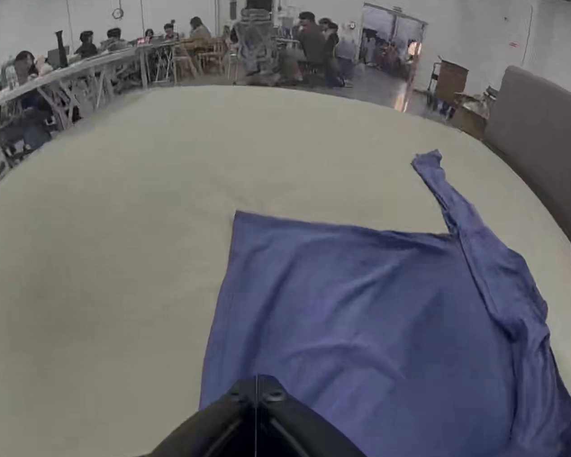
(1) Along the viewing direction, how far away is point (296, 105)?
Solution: 92.1cm
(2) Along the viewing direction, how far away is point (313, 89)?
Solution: 367.9cm
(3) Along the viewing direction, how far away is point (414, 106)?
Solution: 438.0cm
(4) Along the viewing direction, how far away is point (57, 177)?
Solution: 45.8cm
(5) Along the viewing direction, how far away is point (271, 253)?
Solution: 33.7cm
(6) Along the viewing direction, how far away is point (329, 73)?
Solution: 398.2cm
